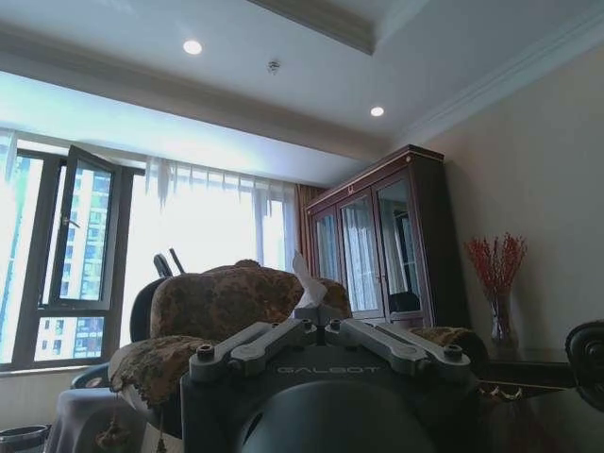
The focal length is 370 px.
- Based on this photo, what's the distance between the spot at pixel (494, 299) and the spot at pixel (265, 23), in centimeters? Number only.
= 225
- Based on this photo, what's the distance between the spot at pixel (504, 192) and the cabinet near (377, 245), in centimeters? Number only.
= 101
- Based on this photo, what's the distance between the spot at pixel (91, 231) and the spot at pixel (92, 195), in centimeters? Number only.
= 32
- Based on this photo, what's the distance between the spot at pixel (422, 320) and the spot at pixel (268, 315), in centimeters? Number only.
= 144
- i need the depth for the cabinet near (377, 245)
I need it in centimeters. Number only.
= 306
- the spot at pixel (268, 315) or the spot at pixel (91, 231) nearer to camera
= spot at pixel (268, 315)
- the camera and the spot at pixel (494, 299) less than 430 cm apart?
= Yes.
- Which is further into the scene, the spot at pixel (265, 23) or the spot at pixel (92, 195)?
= spot at pixel (92, 195)
